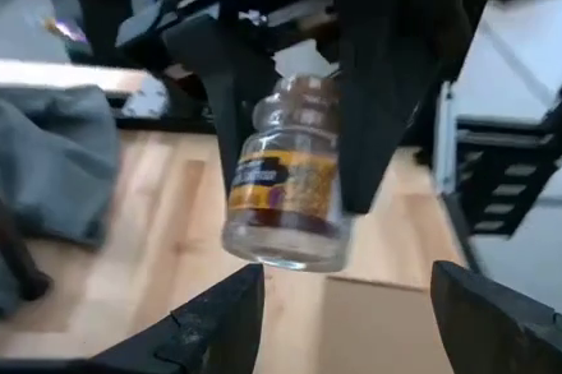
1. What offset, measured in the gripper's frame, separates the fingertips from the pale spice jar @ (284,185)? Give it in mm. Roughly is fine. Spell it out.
left nineteen millimetres; up twenty millimetres; forward twenty-one millimetres
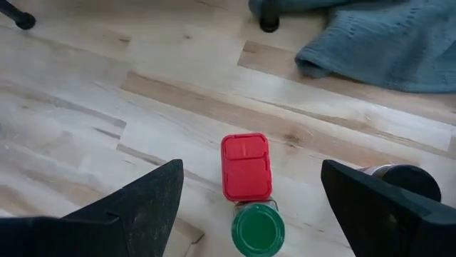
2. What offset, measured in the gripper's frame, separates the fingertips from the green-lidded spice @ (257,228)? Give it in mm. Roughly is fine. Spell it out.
right ten millimetres; down eighty-eight millimetres; forward fifty-four millimetres
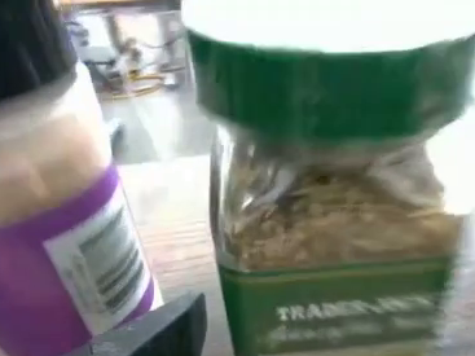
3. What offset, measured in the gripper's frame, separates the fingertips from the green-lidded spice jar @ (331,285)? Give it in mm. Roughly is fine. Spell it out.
left five millimetres; up twenty-one millimetres; back twenty-nine millimetres
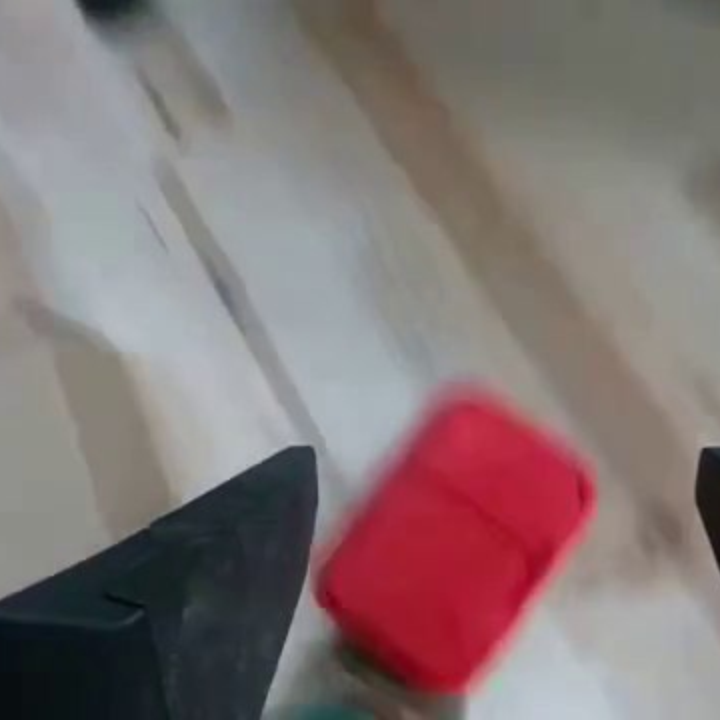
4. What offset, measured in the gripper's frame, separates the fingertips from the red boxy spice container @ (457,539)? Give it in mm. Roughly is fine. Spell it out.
left nine millimetres; down thirty-seven millimetres; forward thirty-three millimetres
